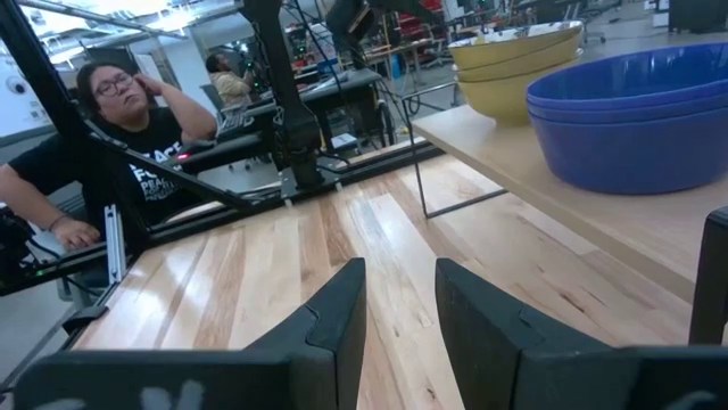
In the picture from the camera on the wrist, what's the up/down difference between the top blue bowl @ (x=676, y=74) and the gripper's direction line? Use centimetres. Leave out the unit. Use signs: + is up.
Answer:
5.3
From the wrist camera view, is the top blue bowl on the gripper's left side?
Answer:
no
How much farther forward along the tool axis is the top blue bowl than the fingertips? Use centimetres. Leave out the unit.
Answer:
15.9
